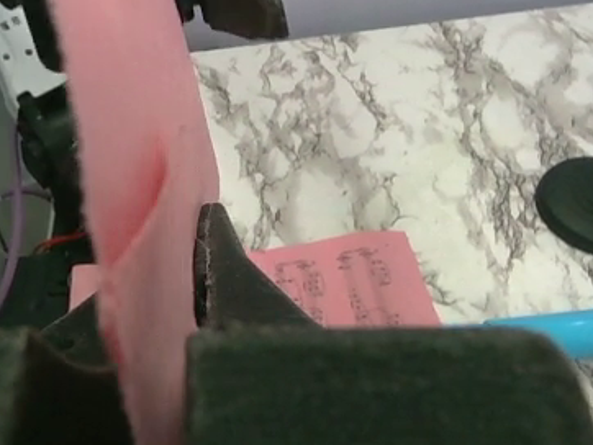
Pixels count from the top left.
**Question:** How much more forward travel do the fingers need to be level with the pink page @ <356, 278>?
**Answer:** 6.6 in

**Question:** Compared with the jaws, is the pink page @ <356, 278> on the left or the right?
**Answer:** right

